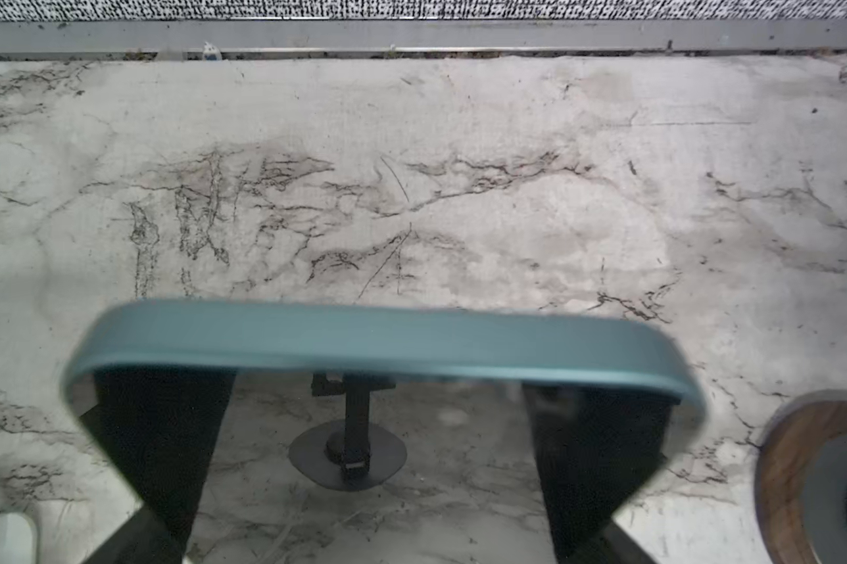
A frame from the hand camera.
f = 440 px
**Question:** distance left right from fingers to the wood-based round stand at (826,421) (cm)?
**Answer:** It comes to 20.8 cm right.

**Question:** Work out how far the wood-based round stand at (826,421) is from the camera's viewpoint. Answer in cm.
**Answer:** Maybe 19.6 cm.

